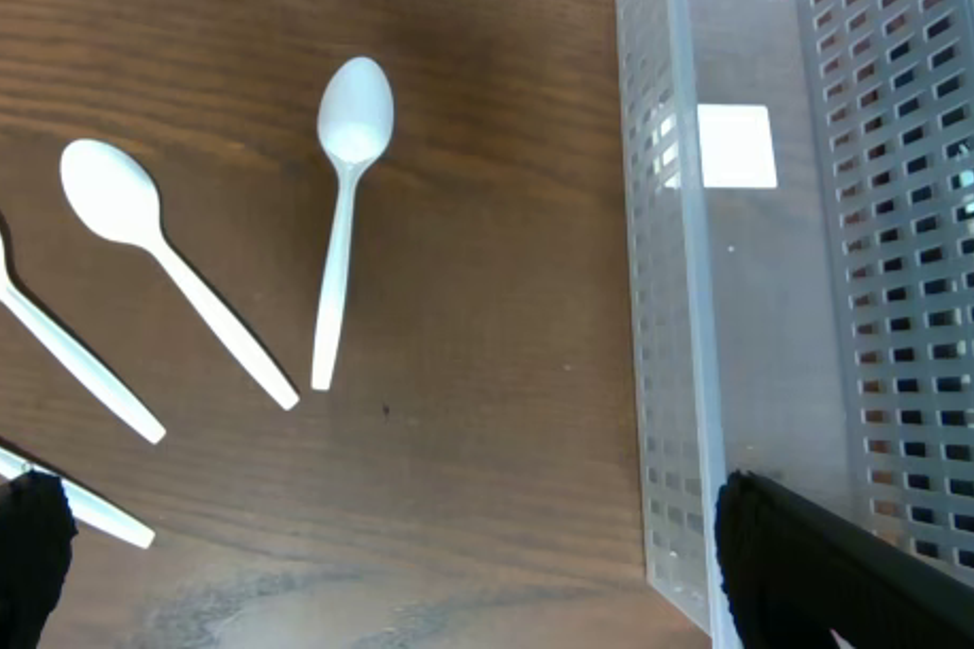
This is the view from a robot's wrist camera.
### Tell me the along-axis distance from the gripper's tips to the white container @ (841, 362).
21.1 cm

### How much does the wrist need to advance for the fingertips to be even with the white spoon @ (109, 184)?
24.5 cm

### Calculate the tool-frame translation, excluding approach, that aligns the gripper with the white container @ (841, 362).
Right 22.4 cm, down 11.7 cm

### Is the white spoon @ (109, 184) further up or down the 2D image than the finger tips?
Up

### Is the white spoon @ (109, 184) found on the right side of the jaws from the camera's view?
No

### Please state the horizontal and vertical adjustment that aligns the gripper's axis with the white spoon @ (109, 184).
Left 13.3 cm, down 3.8 cm

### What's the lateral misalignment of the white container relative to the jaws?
Right 22.4 cm

